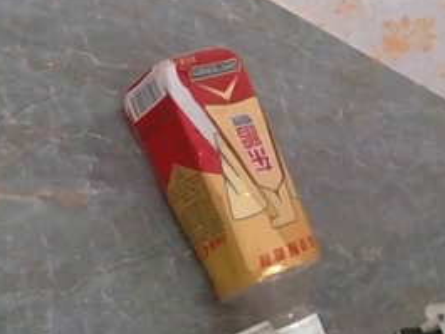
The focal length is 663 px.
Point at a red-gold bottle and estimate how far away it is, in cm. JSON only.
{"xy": [222, 172], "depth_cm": 36.4}
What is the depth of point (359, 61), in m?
0.609
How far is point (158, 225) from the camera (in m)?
0.396
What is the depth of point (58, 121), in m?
0.387
